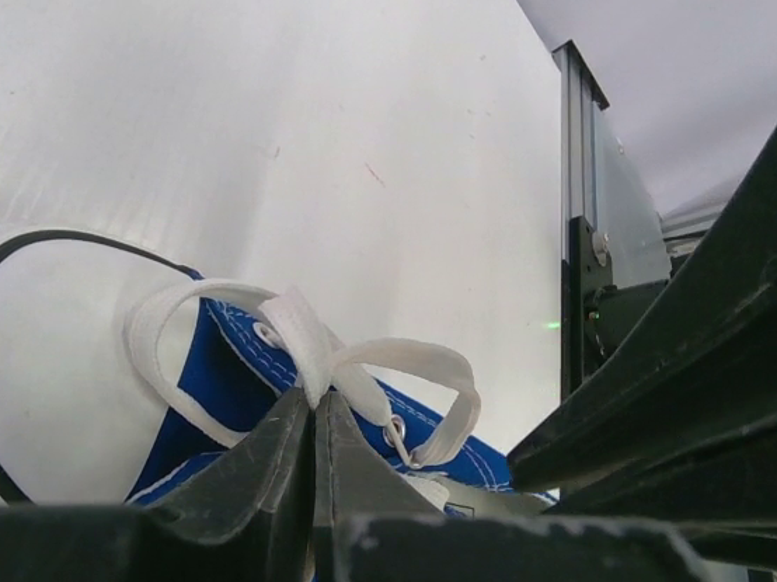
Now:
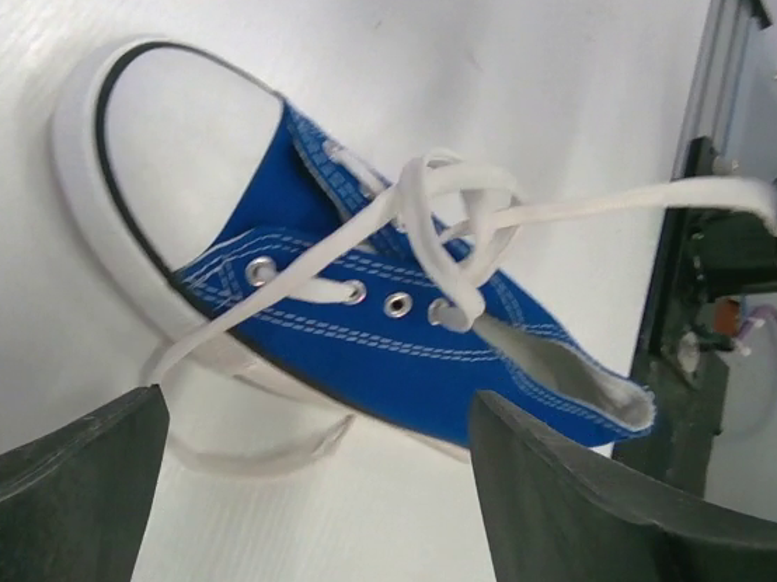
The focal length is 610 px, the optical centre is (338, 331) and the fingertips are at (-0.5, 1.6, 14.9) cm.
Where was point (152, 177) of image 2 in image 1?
[36, 431]
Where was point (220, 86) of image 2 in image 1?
[122, 280]
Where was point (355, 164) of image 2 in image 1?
[295, 346]
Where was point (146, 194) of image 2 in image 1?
[29, 455]
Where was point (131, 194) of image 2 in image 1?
[8, 460]
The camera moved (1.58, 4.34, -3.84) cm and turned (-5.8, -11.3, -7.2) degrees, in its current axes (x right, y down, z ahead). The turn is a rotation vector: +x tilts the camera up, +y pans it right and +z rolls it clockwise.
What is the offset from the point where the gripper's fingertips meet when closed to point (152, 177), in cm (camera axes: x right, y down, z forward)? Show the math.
Same point in image 1: (36, 431)
Lens distortion: small
Corrected for the turn = (36, 431) rotated by (5.8, 11.3, 7.2) degrees = (170, 335)
Shift in y = 335 − 177 = 158 px
Pixels from centre = 335 − 331 = 4 px
Depth = (focal length × move down − pixels from centre × move ahead) ÷ shift = (610 × 4.34 − 4 × (-3.84)) ÷ 158 = (2647.4 − (-15.36)) ÷ 158 = 2662.76 ÷ 158 = 16.9 cm
Right of the camera = (x − centre x) × depth ÷ focal length = (152 − 338) × 16.9 ÷ 610 = -5.2 cm
Down from the camera = (y − centre y) × depth ÷ focal length = (177 − 331) × 16.9 ÷ 610 = -4.3 cm
From the fingertips = (right, down, depth) − fingertips = (-5.2, -4.3, 16.9) − (-0.5, 1.6, 14.9) = (-4.7, -5.9, 2.0) cm
Would the fingertips close on that exact spot? no
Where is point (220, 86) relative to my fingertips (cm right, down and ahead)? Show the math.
Same point in image 1: (122, 280)
Lens distortion: small
Corrected for the turn = (122, 280) rotated by (5.8, 11.3, 7.2) degrees = (259, 202)
Shift in y = 202 − 86 = 116 px
Pixels from centre = 202 − 331 = -129 px
Depth = (focal length × move down − pixels from centre × move ahead) ÷ shift = (610 × 4.34 − (-129) × (-3.84)) ÷ 116 = (2647.4 − 495.36) ÷ 116 = 2152.04 ÷ 116 = 18.6 cm
Right of the camera = (x − centre x) × depth ÷ focal length = (220 − 338) × 18.6 ÷ 610 = -3.6 cm
Down from the camera = (y − centre y) × depth ÷ focal length = (86 − 331) × 18.6 ÷ 610 = -7.5 cm
From the fingertips = (right, down, depth) − fingertips = (-3.6, -7.5, 18.6) − (-0.5, 1.6, 14.9) = (-3.1, -9.1, 3.7) cm
Would the fingertips close on that exact spot? no
